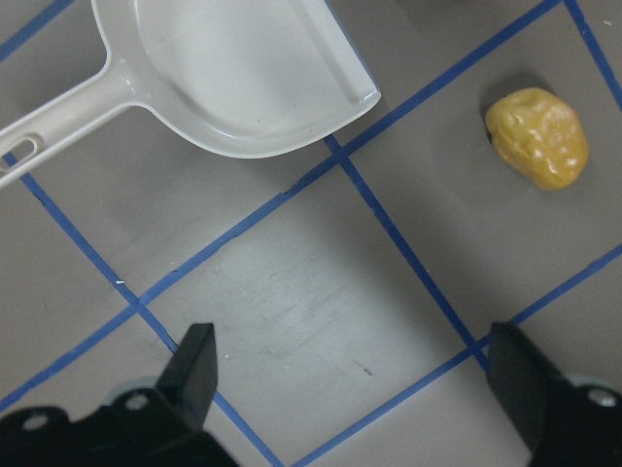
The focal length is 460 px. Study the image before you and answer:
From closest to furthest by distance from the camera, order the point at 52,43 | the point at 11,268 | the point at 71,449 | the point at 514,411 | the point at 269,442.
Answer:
1. the point at 71,449
2. the point at 514,411
3. the point at 52,43
4. the point at 11,268
5. the point at 269,442

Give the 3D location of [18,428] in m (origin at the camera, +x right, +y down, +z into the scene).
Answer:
(-0.060, 0.040, 0.091)

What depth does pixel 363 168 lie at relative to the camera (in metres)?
0.418

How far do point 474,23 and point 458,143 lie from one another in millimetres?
103

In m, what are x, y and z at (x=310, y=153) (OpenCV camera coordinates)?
(-0.007, -0.070, 0.412)

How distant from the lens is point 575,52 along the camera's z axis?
1.336ft

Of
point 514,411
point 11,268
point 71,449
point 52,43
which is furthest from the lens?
point 11,268

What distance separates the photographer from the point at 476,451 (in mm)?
492

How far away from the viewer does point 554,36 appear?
403mm

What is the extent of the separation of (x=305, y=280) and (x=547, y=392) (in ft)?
1.115

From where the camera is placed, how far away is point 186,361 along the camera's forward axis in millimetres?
117

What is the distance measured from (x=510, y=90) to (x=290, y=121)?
0.202 m

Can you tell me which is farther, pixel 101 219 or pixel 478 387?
pixel 478 387

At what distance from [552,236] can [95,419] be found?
446 mm

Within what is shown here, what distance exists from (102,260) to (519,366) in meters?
0.393

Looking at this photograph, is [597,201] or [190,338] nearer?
[190,338]

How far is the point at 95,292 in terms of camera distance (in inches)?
16.81

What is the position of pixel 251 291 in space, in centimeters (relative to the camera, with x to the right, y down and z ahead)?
(-6.5, 5.8, 43.6)

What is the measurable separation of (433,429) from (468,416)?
0.129ft

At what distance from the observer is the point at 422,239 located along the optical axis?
1.429ft

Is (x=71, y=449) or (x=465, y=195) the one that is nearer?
(x=71, y=449)

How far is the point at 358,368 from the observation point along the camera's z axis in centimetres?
46.1

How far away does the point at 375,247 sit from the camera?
0.434 meters
